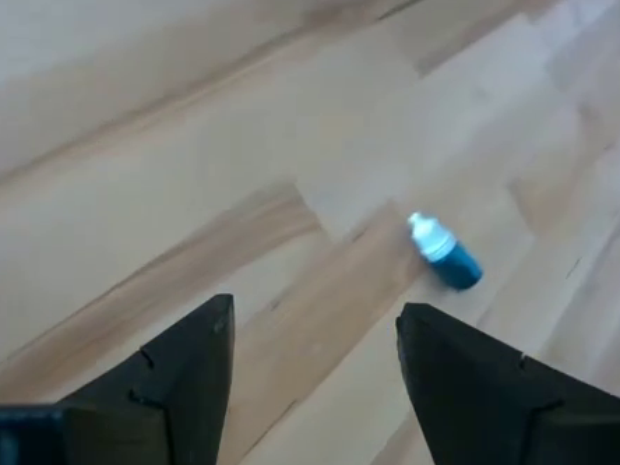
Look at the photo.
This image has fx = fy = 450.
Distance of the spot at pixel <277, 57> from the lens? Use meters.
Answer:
0.262 meters
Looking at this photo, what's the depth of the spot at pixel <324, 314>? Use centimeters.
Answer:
24.5 centimeters
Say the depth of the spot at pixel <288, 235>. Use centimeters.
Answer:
24.1 centimeters
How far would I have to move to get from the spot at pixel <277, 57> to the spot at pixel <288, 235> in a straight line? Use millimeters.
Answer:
105 millimeters
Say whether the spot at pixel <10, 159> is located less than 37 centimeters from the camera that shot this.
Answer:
Yep
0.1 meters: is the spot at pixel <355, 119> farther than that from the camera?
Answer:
Yep
